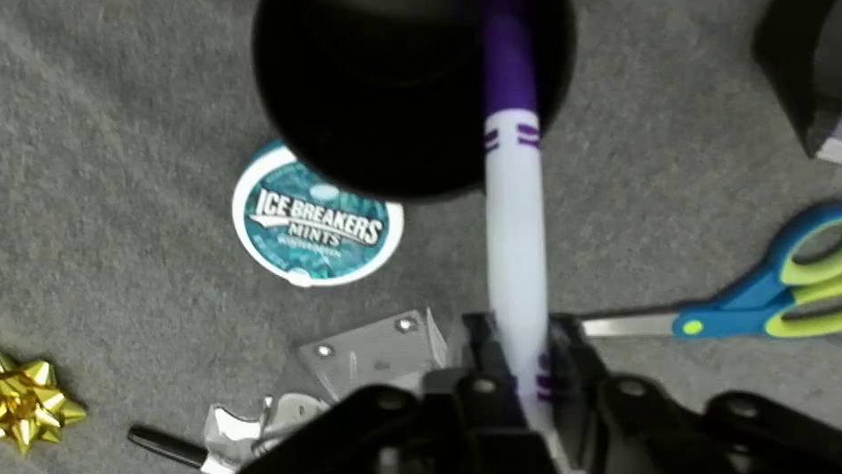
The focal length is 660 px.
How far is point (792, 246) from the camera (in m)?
0.322
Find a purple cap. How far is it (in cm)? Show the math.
Location: (508, 51)
Edges: (484, 41), (530, 39)
Size in pixels = sqrt((530 - 484)**2 + (41 - 39)**2) = 46 px
Real size ~ 1.3 cm
Depth = focal length * real size / size in pixels = 660 * 1.3 / 46 = 18.7 cm
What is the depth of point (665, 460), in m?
0.097
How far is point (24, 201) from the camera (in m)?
0.316
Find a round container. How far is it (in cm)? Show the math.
Location: (321, 233)
Edges: (235, 187), (383, 264)
Size in pixels = sqrt((383 - 235)**2 + (264 - 187)**2) = 167 px
Real size ~ 7.7 cm
Depth = focal length * real size / size in pixels = 660 * 7.7 / 167 = 30.4 cm
